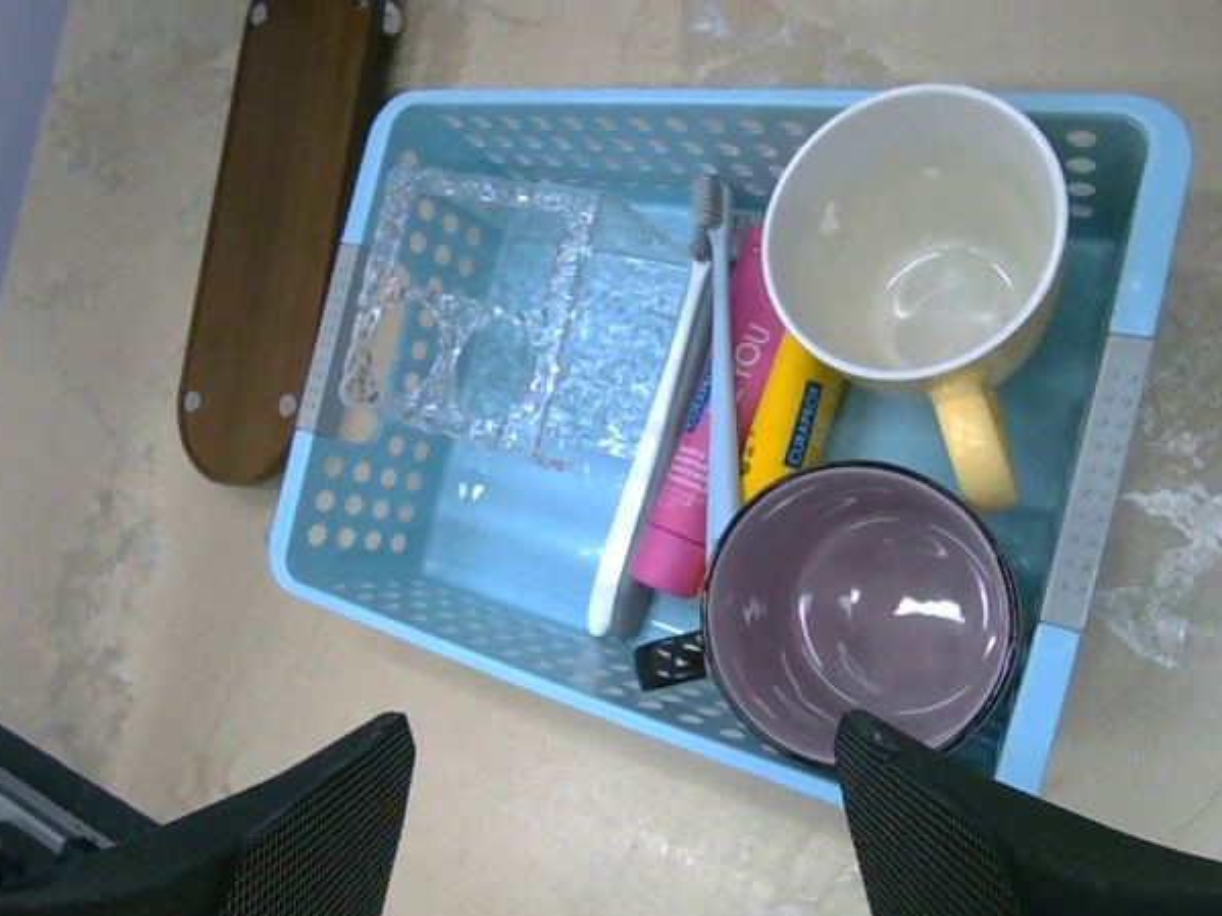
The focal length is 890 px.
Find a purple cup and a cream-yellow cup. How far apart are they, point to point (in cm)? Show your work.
Purple cup: at (859, 596), depth ~ 29.5 cm
Cream-yellow cup: at (912, 243), depth ~ 31.9 cm
Gap across the image ~ 12.7 cm
Depth gap = 31.9 - 29.5 = 2.4 cm
Distance = sqrt(gap across the image**2 + depth gap**2) = sqrt(12.7**2 + 2.4**2) = 12.9 cm
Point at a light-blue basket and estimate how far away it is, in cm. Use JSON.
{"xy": [439, 539], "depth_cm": 42.8}
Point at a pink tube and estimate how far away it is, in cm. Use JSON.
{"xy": [674, 545], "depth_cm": 34.0}
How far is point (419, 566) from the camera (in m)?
0.426
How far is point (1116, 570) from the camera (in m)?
0.299
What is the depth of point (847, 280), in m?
0.305
